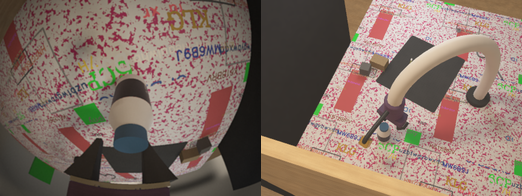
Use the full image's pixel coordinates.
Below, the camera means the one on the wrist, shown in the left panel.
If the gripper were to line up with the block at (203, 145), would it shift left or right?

right

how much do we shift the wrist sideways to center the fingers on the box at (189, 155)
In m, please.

right: 0.203 metres

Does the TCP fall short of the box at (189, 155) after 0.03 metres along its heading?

yes

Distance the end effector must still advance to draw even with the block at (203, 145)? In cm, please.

about 4.5 centimetres

